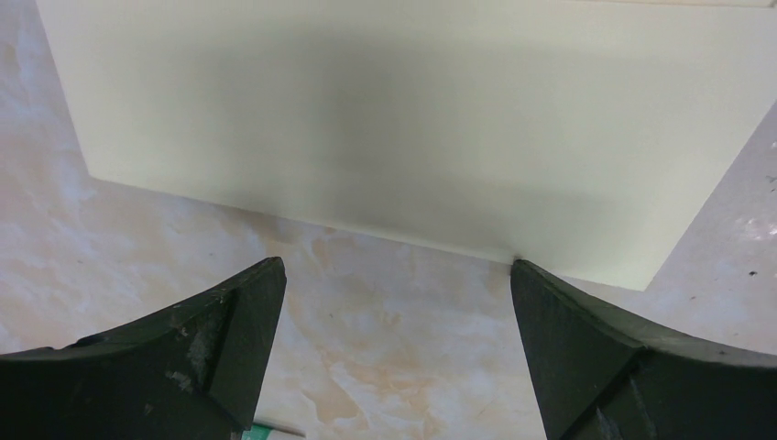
(1) What's the sideways correction so the jaws line up with the envelope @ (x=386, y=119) in mm?
Solution: Maybe 3 millimetres to the left.
(2) Compute the distance along the gripper's forward axis from the finger tips to the envelope. In mm, please.
Solution: Roughly 25 millimetres.
